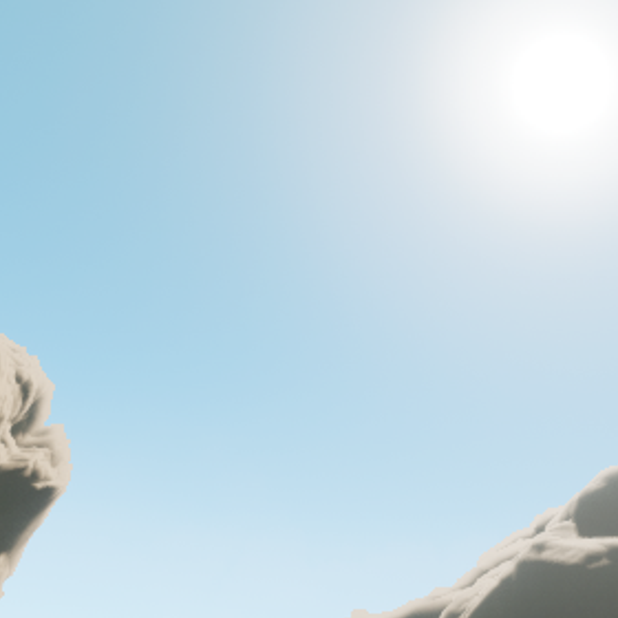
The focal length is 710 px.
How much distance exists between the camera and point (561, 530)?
67545 millimetres

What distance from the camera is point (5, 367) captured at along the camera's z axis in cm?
5505

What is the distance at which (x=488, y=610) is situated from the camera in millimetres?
61117

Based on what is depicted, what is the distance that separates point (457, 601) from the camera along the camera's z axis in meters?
69.3

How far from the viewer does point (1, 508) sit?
56303 mm

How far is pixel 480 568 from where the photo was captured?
79.3 meters
